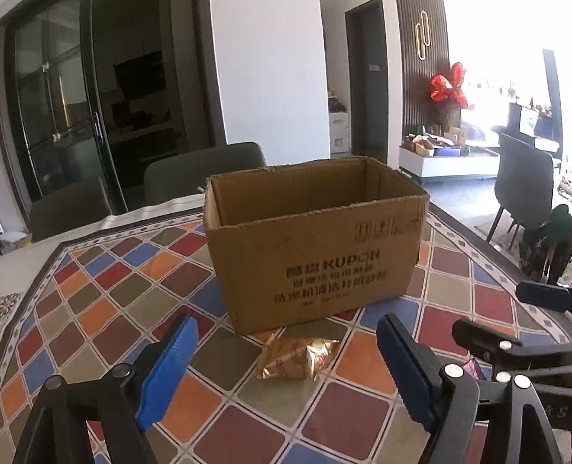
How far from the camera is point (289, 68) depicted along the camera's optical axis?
126.0 centimetres

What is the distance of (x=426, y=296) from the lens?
32.5 centimetres

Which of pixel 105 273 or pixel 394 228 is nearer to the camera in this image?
pixel 394 228

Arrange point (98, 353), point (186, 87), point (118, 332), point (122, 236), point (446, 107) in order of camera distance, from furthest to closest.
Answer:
point (446, 107) > point (186, 87) > point (122, 236) > point (118, 332) > point (98, 353)

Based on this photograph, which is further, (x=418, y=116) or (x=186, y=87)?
(x=418, y=116)

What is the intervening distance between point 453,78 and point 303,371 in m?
3.075

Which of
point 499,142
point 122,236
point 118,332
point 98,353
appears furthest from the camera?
point 499,142

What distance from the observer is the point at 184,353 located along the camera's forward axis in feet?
0.310

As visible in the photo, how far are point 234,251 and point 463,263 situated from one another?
36.9 cm

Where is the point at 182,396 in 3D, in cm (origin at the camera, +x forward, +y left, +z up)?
(23.0, 11.1, -17.5)

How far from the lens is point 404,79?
6.877ft

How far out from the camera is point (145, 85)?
2.687 meters

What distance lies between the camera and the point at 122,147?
2817 millimetres

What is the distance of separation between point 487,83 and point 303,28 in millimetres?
2589

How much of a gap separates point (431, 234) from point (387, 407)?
1.140 ft

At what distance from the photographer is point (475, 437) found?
14.7cm

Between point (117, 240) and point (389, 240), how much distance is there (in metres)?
0.584

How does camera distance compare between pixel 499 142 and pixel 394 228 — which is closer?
pixel 394 228

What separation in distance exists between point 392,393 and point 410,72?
2.756m

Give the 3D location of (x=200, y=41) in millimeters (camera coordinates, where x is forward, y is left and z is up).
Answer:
(1091, 450, 1018)

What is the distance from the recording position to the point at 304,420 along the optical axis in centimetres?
20.5

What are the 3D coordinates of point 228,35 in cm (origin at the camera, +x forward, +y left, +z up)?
(108.4, 29.7, 103.0)

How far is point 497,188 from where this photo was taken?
115.0cm
